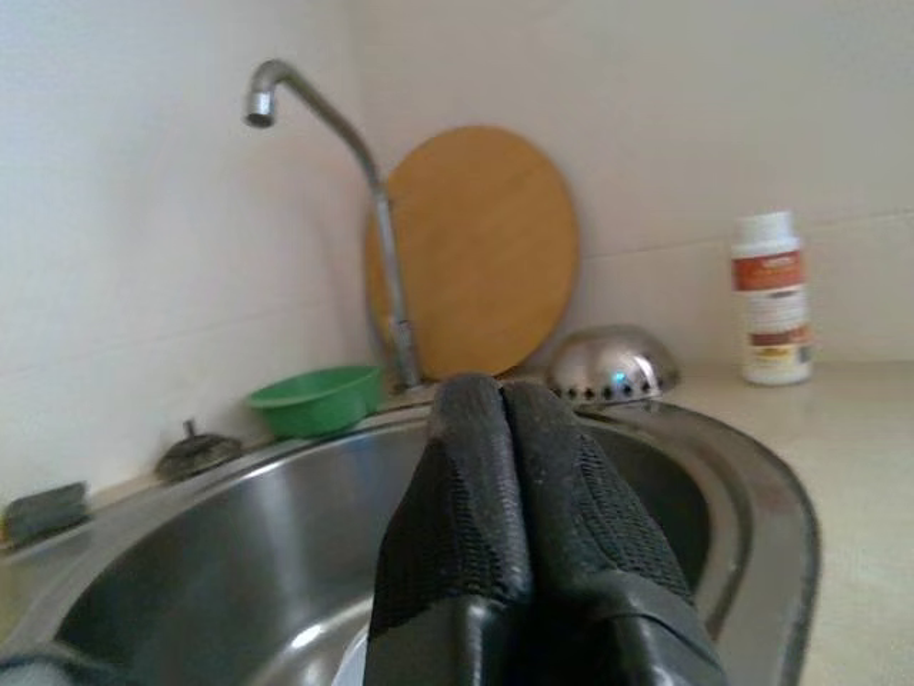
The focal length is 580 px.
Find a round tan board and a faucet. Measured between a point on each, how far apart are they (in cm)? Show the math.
Round tan board: at (483, 213), depth ≈ 64.2 cm
Faucet: at (274, 72), depth ≈ 45.6 cm
Difference across the image ≈ 18.7 cm
Depth difference = 64.2 − 45.6 = 18.6 cm
Distance = √(difference across the image² + depth difference²) = √(18.7² + 18.6²) = 26.4 cm
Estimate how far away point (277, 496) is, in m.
0.493
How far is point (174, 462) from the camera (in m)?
0.501
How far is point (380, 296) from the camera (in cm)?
72.1
